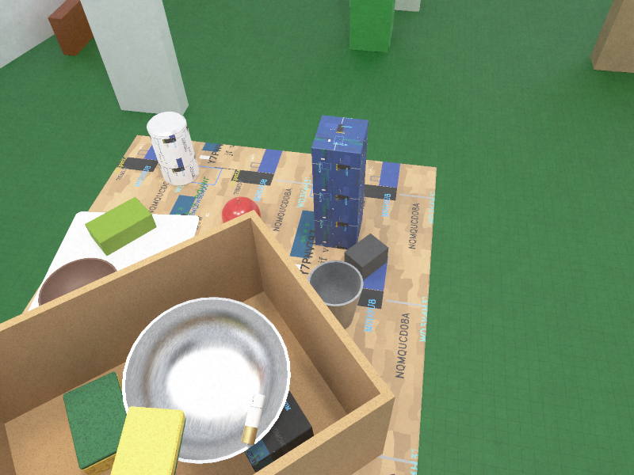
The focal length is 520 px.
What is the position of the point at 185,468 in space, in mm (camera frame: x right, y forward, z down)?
(-160, 631, 280)

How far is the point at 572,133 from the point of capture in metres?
2.279

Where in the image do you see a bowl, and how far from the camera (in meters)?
(209, 373), 0.626 meters

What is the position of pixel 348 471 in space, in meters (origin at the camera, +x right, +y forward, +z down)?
(0.036, 0.605, 0.272)

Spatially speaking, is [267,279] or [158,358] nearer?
[158,358]

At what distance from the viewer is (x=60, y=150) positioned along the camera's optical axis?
2287 millimetres

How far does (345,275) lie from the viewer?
73.8 cm

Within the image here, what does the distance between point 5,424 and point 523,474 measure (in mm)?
1246

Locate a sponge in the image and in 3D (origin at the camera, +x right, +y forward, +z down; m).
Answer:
(96,422), at (-0.267, 0.631, 0.224)

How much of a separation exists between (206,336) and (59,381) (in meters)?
0.212

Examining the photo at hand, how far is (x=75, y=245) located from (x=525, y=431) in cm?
126.0

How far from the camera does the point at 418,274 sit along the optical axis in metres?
0.815

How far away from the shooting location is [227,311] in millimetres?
637

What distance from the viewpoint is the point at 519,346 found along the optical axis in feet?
5.325

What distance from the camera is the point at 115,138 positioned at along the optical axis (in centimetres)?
233.1

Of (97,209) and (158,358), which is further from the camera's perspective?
(97,209)

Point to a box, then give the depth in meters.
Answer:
(338, 180), 0.734 meters

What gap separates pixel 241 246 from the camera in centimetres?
69.6

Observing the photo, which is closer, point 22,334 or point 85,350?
point 22,334

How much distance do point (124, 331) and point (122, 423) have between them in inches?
4.54
